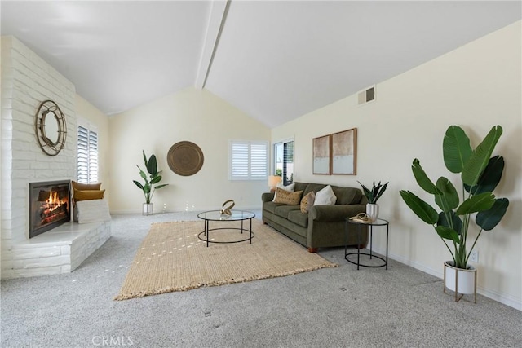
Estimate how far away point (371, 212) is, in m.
3.025
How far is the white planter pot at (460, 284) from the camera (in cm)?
218.9
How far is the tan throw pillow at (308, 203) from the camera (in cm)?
399.7
